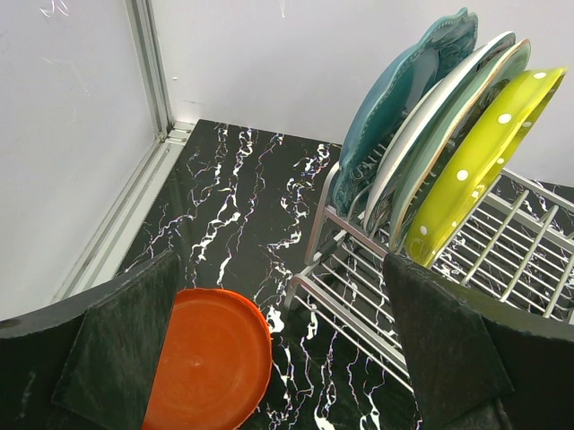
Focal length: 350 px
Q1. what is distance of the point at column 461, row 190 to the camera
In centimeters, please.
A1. approx. 22.6 centimeters

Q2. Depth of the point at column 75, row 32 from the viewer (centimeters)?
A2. approx. 44.7 centimeters

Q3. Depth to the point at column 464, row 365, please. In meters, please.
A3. approx. 0.084 meters

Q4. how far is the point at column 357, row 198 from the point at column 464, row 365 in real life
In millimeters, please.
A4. approx. 219 millimeters

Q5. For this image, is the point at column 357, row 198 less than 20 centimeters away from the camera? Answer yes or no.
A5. no

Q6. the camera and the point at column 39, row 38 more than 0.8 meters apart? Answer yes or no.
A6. no

